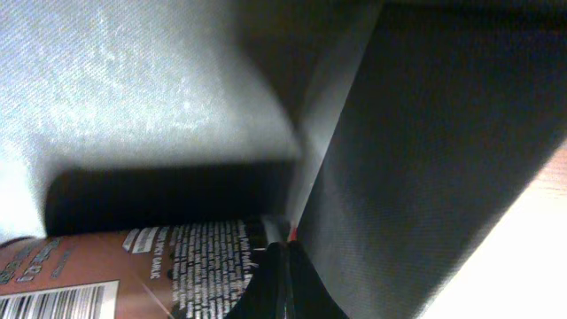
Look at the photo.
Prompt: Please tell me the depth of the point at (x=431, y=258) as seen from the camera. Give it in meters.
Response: approximately 0.073 meters

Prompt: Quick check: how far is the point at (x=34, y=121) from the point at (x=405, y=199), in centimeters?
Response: approximately 13.1 centimeters

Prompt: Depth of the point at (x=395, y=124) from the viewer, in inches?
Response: approximately 3.6 inches

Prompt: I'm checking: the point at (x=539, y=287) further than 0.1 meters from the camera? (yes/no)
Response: yes

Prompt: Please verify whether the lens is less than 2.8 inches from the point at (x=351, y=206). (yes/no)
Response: no

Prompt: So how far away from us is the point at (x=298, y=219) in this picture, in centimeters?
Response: approximately 15.4 centimeters

